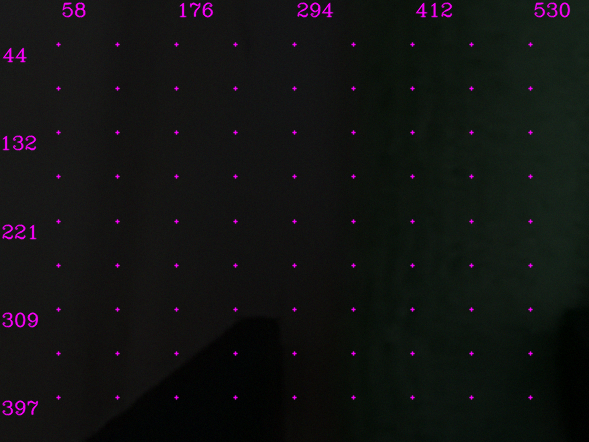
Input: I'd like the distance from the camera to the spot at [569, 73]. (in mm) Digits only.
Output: 102
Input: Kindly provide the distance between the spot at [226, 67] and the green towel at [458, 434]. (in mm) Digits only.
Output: 45
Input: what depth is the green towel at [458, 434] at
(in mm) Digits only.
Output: 94
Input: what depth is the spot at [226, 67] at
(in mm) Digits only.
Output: 106
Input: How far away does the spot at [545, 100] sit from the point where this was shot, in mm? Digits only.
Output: 100
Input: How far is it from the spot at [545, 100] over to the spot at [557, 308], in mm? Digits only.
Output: 21
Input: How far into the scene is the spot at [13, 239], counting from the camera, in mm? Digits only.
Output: 102
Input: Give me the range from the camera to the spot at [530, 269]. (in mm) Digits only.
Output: 97
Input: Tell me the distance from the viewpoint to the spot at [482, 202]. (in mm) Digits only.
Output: 97
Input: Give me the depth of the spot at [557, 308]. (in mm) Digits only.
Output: 99
